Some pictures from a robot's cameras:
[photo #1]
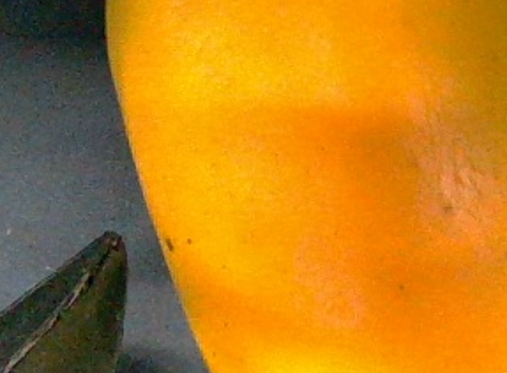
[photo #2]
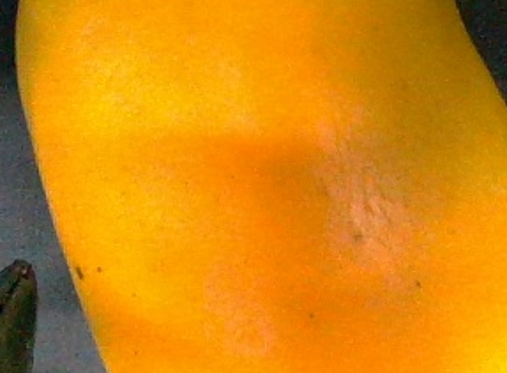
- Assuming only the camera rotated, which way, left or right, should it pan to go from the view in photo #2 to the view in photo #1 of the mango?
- Left
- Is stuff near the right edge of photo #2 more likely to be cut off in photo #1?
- Yes
